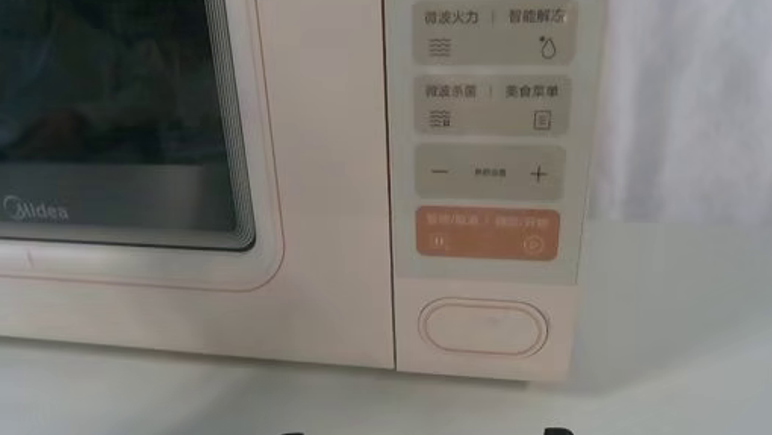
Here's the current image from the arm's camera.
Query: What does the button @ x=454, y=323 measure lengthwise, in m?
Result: Around 0.056 m long.
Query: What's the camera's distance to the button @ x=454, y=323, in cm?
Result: About 26.9 cm from the camera.
